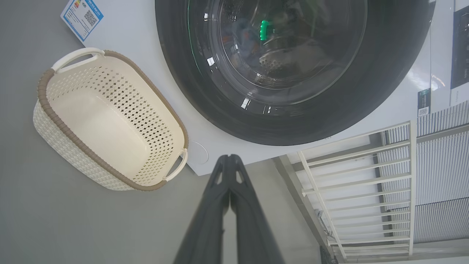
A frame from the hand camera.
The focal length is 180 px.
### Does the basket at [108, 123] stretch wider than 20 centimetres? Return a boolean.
true

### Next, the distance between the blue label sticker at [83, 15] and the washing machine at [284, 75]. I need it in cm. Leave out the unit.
48.4

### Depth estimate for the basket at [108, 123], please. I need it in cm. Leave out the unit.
46.1

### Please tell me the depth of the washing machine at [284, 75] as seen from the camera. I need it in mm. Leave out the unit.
410

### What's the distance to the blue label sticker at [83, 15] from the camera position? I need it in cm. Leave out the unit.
39.4

